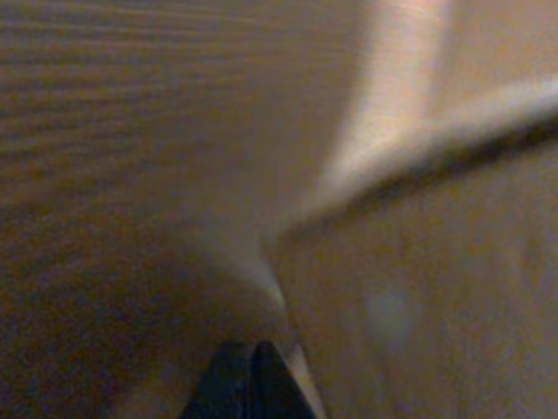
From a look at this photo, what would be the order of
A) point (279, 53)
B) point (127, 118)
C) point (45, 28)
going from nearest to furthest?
point (45, 28) → point (127, 118) → point (279, 53)

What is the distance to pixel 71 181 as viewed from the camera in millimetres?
70

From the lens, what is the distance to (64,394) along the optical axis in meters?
0.082

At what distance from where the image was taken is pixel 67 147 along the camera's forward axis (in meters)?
0.068

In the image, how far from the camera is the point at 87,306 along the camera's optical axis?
0.269 feet

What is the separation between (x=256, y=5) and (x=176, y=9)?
0.112 ft

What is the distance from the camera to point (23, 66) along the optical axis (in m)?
0.057

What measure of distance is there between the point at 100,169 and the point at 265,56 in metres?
0.065

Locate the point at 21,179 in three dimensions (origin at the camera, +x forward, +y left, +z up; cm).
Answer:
(6.1, 3.5, 0.4)

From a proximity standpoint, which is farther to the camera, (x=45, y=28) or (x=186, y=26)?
(x=186, y=26)

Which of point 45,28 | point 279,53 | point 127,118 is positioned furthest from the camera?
point 279,53

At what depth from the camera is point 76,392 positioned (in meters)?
0.085

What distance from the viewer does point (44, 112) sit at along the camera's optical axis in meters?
0.062

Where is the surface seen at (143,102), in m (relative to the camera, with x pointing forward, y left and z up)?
(0.081, 0.024, 0.019)

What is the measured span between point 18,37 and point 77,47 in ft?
0.036

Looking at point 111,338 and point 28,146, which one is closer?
point 28,146

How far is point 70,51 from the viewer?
2.48 inches

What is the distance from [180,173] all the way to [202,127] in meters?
0.012

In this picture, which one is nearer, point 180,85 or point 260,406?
point 260,406

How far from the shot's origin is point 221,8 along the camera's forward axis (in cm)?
9.7

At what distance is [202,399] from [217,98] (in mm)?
65

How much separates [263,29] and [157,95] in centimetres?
4.7

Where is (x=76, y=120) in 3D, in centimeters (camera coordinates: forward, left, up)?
(6.8, 3.0, 1.3)
